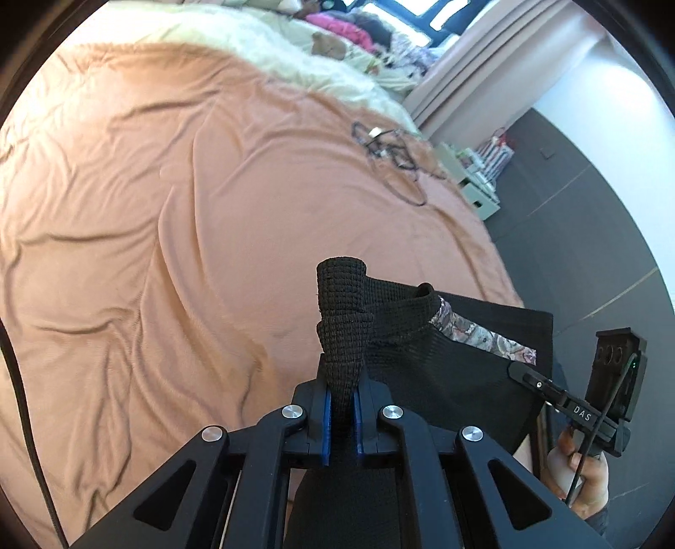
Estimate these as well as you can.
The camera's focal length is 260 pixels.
Question: Tell me which of the surface at (241, 316) and the surface at (509, 191) is more distant from the lens.
Answer: the surface at (509, 191)

Question: The surface at (310, 115) or the surface at (395, 77): which one is farther away from the camera?
Answer: the surface at (395, 77)

Question: Would the surface at (140, 264) be farther from the viewpoint than the surface at (409, 218)? (yes/no)
Answer: no

Question: Can you measure the surface at (310, 115) to the surface at (395, 77)? No need to be exact.
Answer: 103 cm

Question: Quick one: depth of the surface at (247, 371)? No need to be exact.
Answer: 20 cm

Question: Please compute the straight-line distance between the surface at (241, 316) and the surface at (509, 191). No need to be exact.
Answer: 179 cm

